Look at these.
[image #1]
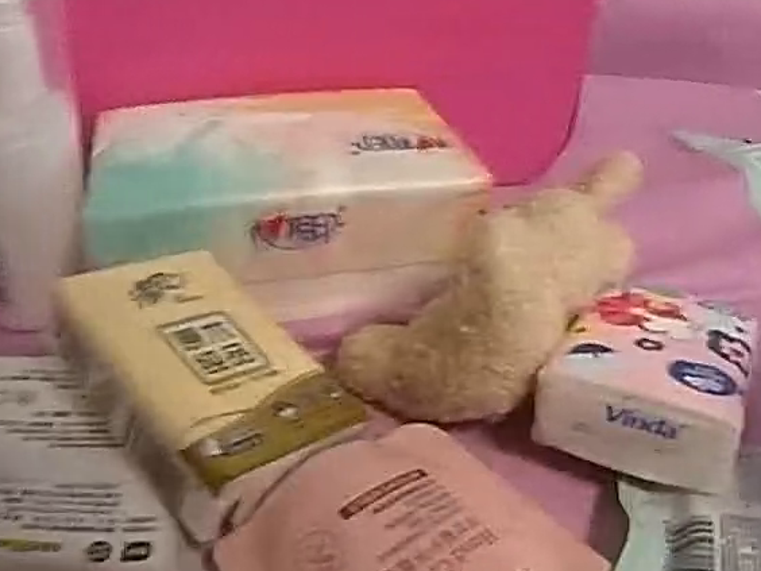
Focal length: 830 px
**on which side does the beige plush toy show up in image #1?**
Right

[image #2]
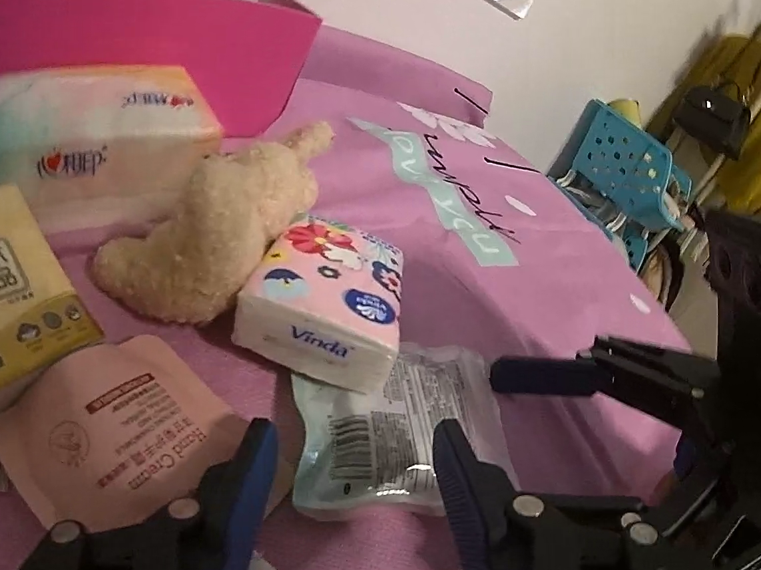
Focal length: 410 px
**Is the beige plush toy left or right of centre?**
Left

